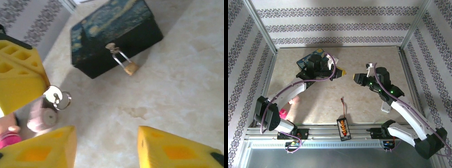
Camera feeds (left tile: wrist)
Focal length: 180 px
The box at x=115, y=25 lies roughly 38.8cm from the fingertips.
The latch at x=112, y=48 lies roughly 35.8cm from the fingertips.
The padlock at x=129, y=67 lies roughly 35.5cm from the fingertips.
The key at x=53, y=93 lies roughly 6.3cm from the fingertips.
